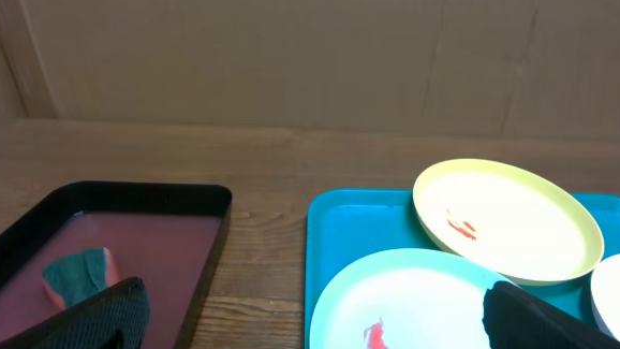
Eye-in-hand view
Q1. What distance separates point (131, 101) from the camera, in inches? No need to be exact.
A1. It's about 25in away.

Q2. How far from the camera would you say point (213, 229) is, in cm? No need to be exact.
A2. Somewhere near 37cm.

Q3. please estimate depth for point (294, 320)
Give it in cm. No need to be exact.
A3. It's 28cm away.

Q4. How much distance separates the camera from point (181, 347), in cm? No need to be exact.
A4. Point (181, 347) sits about 24cm away.

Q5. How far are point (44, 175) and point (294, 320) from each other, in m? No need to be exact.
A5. Close to 0.41m.

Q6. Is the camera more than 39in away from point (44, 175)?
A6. No.

